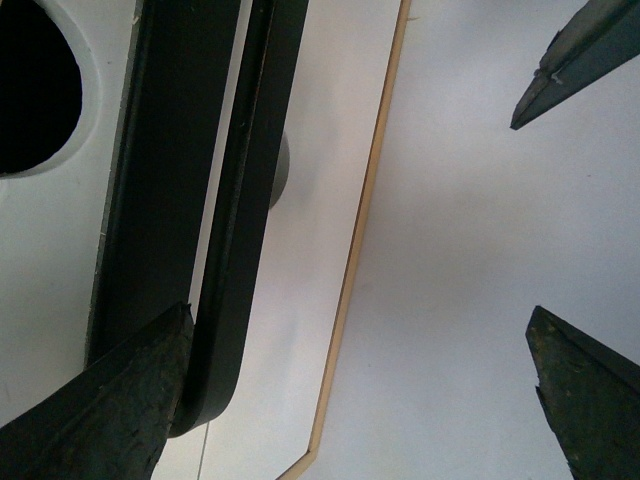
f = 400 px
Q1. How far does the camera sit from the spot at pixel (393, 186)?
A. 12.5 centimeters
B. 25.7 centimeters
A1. B. 25.7 centimeters

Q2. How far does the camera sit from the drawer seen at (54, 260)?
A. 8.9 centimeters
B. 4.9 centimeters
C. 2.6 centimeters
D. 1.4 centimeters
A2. A. 8.9 centimeters

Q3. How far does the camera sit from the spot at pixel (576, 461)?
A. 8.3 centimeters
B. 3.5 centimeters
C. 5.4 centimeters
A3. A. 8.3 centimeters

